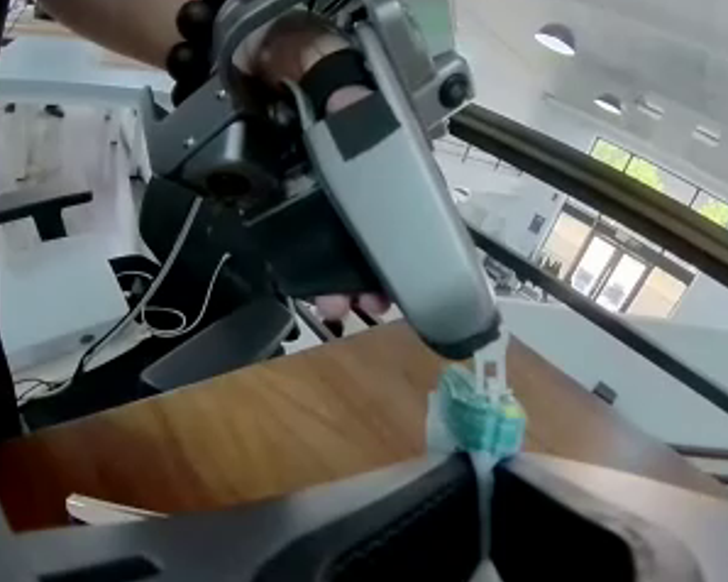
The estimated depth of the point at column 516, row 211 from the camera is 6.66 m.
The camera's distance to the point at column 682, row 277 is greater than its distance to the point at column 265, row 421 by 4.71 m.
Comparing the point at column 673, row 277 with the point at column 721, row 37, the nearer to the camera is the point at column 721, row 37.
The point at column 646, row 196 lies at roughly 0.45 m from the camera.
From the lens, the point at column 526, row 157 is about 0.59 m away.
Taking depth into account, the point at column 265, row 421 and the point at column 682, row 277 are 7.50 m apart.
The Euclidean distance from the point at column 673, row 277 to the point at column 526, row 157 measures 7.01 m.
